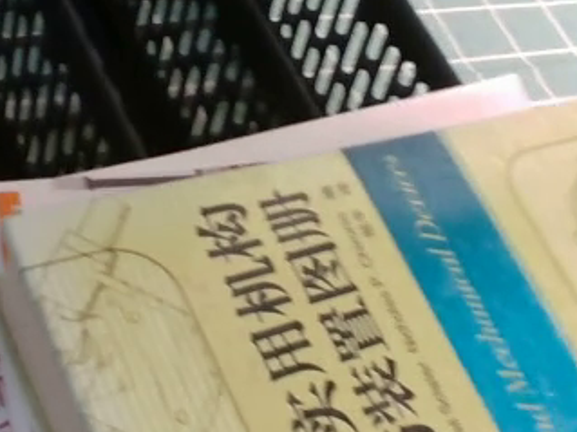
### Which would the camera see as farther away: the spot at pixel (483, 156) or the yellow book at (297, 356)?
spot at pixel (483, 156)

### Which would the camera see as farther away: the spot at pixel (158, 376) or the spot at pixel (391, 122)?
spot at pixel (391, 122)

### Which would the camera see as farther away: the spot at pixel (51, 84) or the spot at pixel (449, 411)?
spot at pixel (51, 84)

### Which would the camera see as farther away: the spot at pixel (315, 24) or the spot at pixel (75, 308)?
spot at pixel (315, 24)

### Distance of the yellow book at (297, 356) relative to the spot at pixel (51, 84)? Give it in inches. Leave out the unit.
7.7

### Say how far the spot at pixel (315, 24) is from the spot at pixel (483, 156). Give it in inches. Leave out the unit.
7.7

